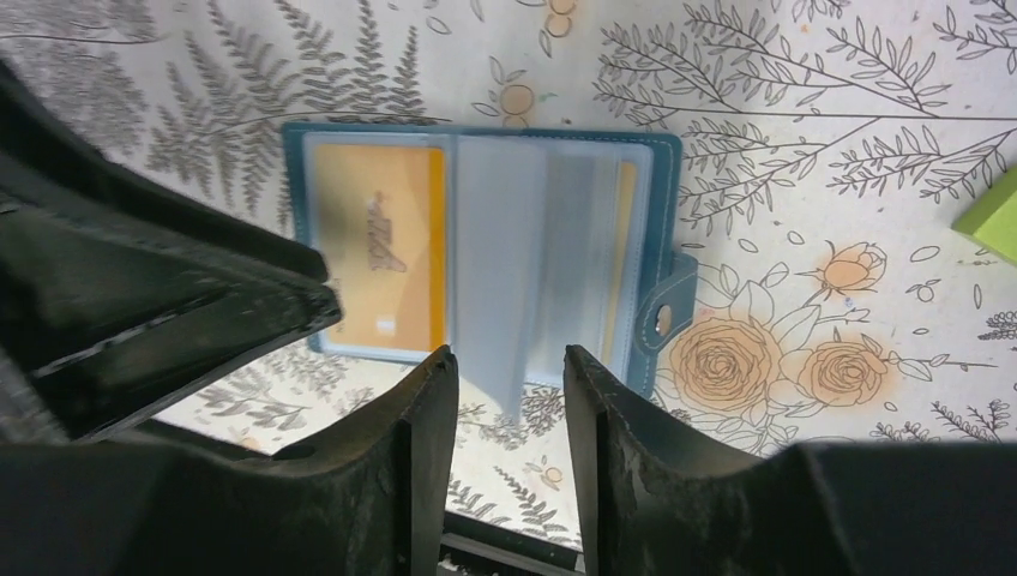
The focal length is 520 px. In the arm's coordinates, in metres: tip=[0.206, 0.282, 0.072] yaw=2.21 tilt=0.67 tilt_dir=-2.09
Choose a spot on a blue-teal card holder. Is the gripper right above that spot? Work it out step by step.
Blue-teal card holder: at (531, 177)
Where the gripper would land: (554, 305)
Gap right in the picture ≈ -0.009 m
Gap up in the picture ≈ 0.048 m
Picture right, in the arm's axes = (cos(yaw), sin(yaw)) = (cos(2.21), sin(2.21)) = (-0.597, 0.803)
Picture up, in the arm's axes = (-sin(yaw), cos(yaw)) = (-0.803, -0.597)
Move = gap right · picture right + gap up · picture up = -0.009 · (-0.597, 0.803) + 0.048 · (-0.803, -0.597) = (-0.033, -0.036) m
Target = tip + move = (0.206, 0.282) + (-0.033, -0.036) = (0.173, 0.246) m
Distance to move = √((-0.033)² + (-0.036)²) = 0.049 m
Lined up (within 0.02 m)? 0.049 ≥ 0.02, so no
